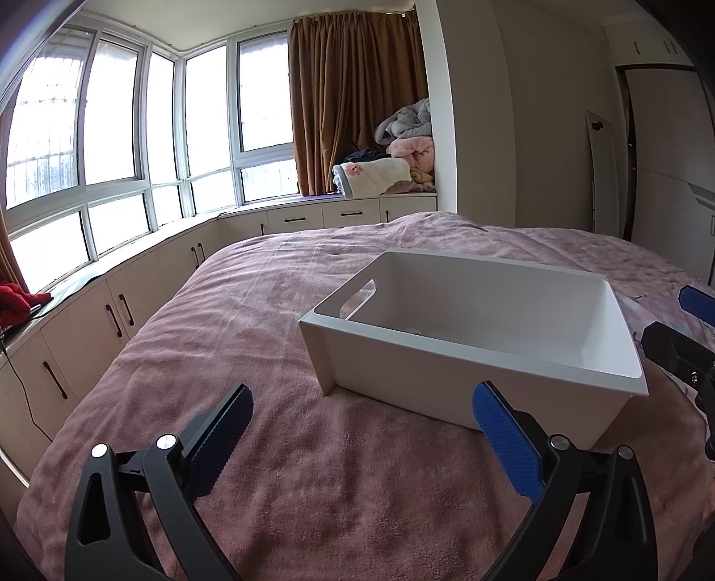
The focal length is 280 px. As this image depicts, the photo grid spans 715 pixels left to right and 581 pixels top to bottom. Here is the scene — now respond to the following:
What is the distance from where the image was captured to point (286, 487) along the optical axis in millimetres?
186

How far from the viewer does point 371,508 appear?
0.550ft

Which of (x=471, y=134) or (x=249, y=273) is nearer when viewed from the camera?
(x=249, y=273)

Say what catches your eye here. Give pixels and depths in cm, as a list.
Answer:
- bin [447, 380]: 19.6 cm

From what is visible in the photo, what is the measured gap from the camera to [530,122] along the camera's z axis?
3.803 ft

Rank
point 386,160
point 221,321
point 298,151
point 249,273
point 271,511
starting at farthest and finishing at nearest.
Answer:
1. point 298,151
2. point 386,160
3. point 249,273
4. point 221,321
5. point 271,511

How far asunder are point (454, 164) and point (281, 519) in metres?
1.525

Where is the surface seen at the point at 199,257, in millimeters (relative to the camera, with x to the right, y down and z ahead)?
(-913, -288, 1345)

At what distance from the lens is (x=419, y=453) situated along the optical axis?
20.6 centimetres

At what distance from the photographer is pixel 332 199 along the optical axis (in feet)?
5.220

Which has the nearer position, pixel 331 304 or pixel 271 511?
pixel 271 511

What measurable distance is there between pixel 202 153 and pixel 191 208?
523mm

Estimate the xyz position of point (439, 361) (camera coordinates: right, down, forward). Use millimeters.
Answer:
(56, 37, 187)

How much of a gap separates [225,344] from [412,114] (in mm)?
2006

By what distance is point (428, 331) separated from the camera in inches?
14.08

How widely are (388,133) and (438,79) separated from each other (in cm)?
62.4

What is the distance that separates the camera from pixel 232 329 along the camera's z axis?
38.3 cm

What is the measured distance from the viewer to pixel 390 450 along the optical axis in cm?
21.2
